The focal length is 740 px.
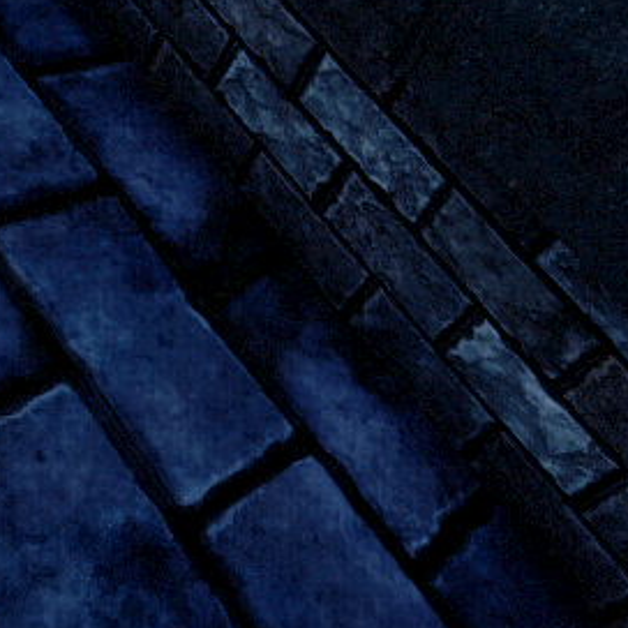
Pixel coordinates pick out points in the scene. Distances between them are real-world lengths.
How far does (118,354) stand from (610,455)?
869mm

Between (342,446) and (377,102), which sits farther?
(342,446)

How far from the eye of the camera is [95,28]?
175 centimetres

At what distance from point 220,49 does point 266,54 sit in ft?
0.45

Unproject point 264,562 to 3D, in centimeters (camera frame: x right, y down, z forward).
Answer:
(-7, 37, 128)

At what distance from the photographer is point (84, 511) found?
119cm

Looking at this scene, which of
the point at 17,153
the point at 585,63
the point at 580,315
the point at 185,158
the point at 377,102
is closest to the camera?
the point at 585,63

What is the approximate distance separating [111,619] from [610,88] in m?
1.03

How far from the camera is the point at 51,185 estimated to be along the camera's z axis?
1.46 meters

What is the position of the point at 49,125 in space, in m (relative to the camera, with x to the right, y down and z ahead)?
(-0.54, -0.39, 1.52)

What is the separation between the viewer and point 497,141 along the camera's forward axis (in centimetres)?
120

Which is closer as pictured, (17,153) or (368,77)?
(368,77)

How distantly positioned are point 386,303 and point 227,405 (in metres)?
0.38

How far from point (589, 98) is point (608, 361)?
1.48 feet

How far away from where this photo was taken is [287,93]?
147 centimetres

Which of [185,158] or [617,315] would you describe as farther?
[185,158]

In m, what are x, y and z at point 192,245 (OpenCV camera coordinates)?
(-0.25, -0.15, 1.55)

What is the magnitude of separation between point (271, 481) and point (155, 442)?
211 millimetres

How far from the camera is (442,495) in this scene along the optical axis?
4.92 ft

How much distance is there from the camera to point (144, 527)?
1.22 meters

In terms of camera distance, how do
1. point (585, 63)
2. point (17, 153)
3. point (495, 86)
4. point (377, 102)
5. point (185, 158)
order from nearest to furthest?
1. point (585, 63)
2. point (495, 86)
3. point (377, 102)
4. point (17, 153)
5. point (185, 158)

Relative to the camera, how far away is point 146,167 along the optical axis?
160cm

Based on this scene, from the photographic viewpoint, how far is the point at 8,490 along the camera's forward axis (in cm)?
115
